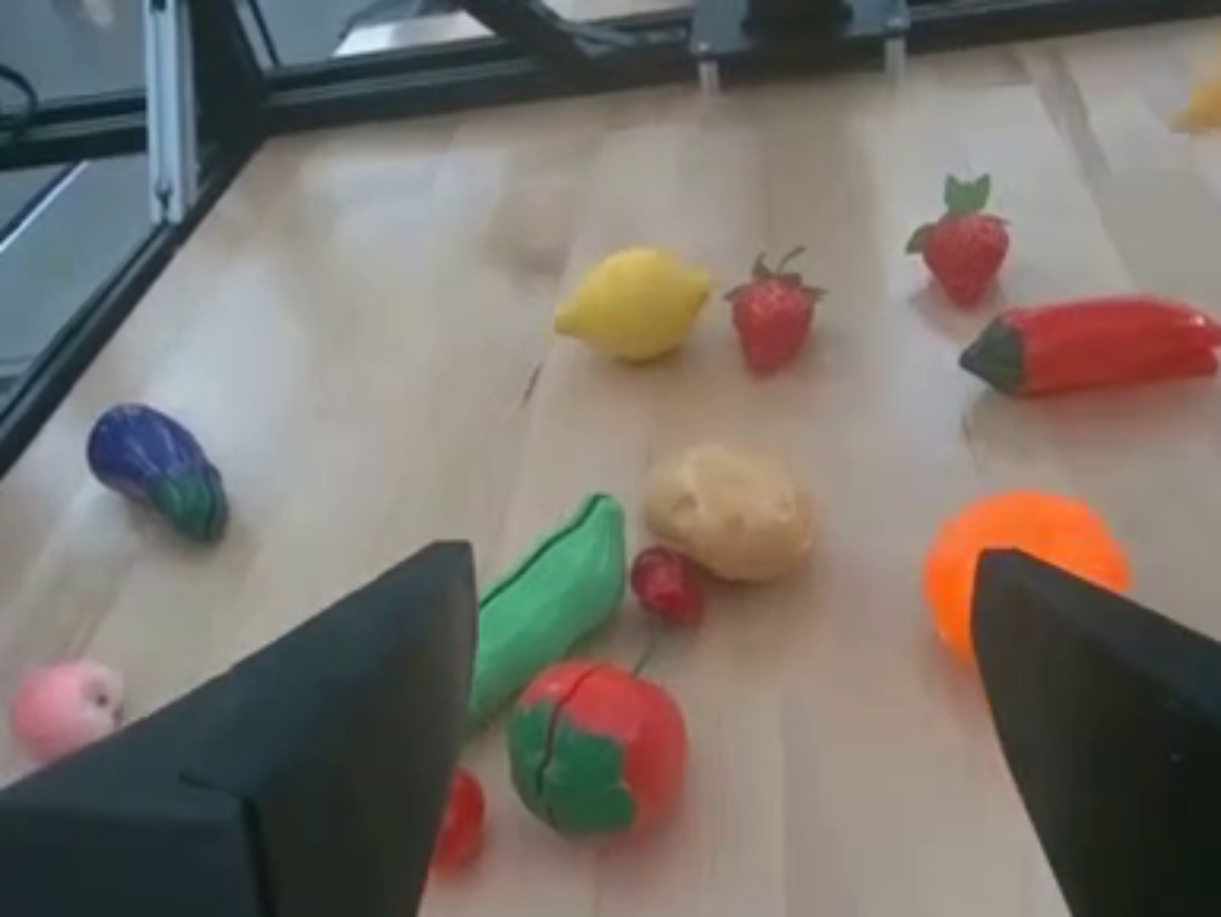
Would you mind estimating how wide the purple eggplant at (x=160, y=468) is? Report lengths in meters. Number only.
0.033

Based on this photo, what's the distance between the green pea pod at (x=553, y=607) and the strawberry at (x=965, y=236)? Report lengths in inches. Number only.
9.0

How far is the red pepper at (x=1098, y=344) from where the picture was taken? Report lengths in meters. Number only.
0.349

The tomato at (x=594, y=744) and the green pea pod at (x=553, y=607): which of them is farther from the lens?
green pea pod

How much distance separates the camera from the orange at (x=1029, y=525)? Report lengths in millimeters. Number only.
273

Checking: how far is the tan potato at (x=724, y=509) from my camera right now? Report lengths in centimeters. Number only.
30.4

